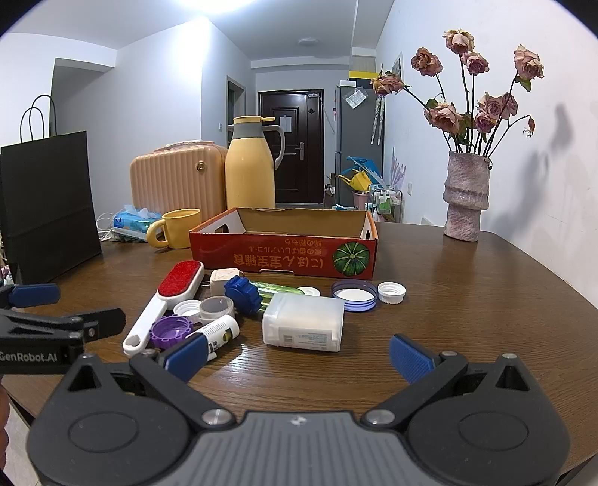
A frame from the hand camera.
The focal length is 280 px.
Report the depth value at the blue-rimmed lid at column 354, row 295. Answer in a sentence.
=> I'd estimate 40 centimeters.
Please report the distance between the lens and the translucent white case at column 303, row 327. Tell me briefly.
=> 28 centimeters, roughly.
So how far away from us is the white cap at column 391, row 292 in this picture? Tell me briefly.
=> About 38 centimeters from the camera.
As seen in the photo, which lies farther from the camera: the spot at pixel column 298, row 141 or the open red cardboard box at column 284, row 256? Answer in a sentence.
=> The spot at pixel column 298, row 141 is the more distant one.
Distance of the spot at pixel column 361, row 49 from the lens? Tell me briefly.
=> Roughly 285 centimeters from the viewpoint.
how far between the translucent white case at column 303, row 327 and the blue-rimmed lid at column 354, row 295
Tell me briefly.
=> 14 centimeters or so.
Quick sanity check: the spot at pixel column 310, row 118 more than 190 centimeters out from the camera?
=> Yep
